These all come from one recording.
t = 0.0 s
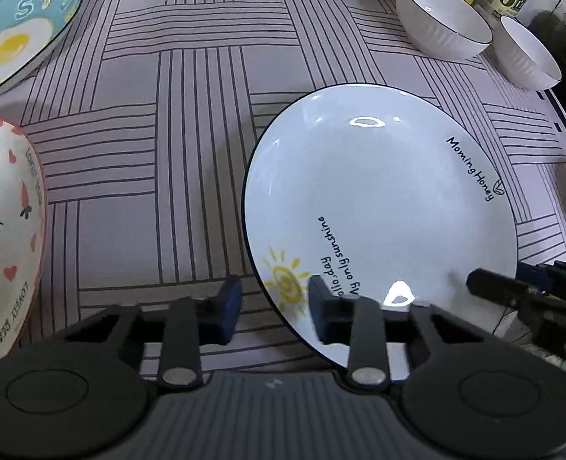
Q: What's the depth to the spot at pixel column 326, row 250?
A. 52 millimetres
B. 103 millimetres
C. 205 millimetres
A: C.
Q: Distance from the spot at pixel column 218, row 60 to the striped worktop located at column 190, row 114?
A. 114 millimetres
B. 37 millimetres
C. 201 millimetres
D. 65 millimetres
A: D.
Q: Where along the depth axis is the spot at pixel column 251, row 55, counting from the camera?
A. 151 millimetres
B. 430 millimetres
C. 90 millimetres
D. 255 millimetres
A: D.
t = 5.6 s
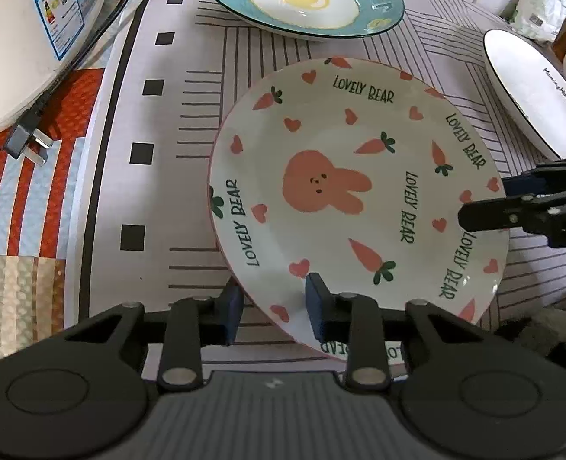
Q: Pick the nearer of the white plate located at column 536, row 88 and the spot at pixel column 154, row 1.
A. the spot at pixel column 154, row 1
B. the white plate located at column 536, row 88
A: A.
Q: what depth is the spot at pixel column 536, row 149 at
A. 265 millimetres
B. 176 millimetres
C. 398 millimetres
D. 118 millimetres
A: A.
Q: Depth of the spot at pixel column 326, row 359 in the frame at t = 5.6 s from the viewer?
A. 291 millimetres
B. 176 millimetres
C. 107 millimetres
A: B.
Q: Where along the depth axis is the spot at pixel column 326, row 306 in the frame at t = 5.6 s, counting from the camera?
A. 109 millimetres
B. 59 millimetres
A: A.
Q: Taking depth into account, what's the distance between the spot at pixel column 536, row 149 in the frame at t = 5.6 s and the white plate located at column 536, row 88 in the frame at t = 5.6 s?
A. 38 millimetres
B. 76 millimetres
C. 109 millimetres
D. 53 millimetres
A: C.
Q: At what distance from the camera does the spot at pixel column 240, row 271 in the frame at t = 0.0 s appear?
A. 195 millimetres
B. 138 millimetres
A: A.
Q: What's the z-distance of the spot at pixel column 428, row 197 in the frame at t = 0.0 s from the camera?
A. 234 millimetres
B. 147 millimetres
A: A.
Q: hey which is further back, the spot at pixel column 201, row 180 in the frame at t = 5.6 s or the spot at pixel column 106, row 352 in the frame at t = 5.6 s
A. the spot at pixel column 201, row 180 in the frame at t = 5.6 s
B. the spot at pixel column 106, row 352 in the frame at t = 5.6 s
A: A.
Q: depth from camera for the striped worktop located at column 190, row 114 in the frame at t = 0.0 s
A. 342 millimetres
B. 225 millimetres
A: B.
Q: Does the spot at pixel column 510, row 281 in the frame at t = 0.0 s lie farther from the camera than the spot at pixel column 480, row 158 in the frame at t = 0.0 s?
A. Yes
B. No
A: B.
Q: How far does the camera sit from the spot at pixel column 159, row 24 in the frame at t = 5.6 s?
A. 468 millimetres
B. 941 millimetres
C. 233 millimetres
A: C.
